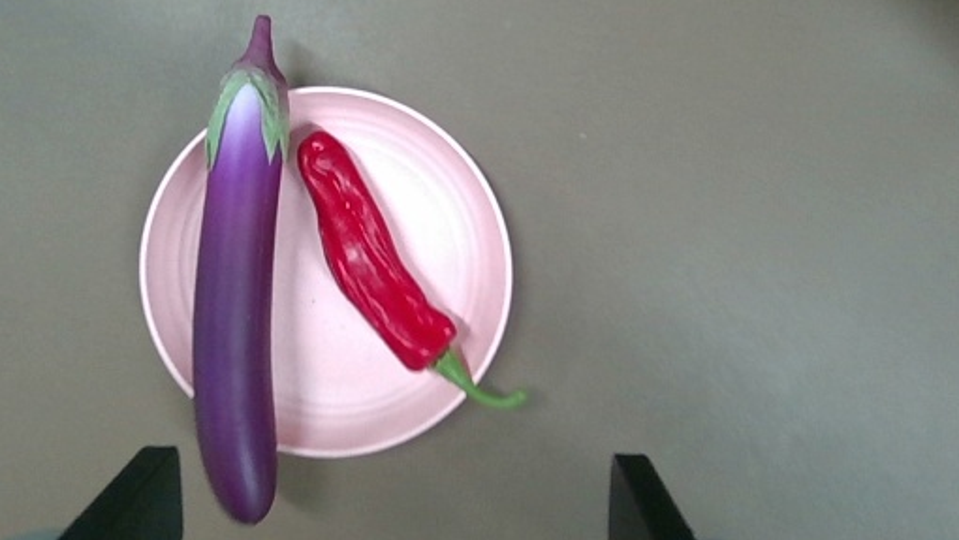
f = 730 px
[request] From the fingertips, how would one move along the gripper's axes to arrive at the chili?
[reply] left by 27 mm, up by 16 mm, forward by 217 mm
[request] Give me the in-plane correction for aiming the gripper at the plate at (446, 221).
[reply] right by 12 mm, up by 40 mm
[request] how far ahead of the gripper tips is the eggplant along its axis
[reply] 191 mm
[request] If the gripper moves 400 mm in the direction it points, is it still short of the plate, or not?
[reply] no
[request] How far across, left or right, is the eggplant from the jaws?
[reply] left by 88 mm
